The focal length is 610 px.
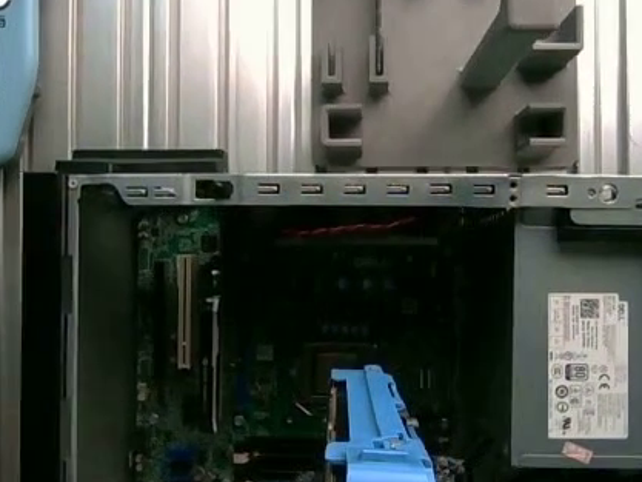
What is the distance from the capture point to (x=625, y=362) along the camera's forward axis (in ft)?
1.034

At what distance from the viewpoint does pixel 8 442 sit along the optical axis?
0.489 metres

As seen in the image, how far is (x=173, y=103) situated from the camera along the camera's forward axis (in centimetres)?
49.1

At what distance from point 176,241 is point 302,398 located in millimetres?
154

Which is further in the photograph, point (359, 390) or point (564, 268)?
point (564, 268)

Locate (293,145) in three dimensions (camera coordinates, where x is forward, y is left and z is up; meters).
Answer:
(0.484, 0.022, 0.075)

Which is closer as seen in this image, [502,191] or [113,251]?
[502,191]

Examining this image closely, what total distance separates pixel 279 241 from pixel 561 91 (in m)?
0.279

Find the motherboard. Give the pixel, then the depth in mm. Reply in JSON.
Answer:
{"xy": [294, 376], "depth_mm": 463}

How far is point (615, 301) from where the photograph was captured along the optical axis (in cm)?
31.7

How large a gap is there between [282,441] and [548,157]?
29.9 cm

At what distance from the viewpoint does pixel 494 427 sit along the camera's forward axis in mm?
358

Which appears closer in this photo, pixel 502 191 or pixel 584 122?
pixel 502 191

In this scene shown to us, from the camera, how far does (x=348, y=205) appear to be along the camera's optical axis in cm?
31.2

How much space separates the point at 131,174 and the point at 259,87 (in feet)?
0.645

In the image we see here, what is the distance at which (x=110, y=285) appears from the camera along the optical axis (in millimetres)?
396

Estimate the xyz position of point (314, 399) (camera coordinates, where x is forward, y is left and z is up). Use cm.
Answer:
(45.9, 0.4, -12.0)

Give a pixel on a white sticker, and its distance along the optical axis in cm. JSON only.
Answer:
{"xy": [585, 347], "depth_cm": 31.7}

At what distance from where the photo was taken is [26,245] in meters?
0.317
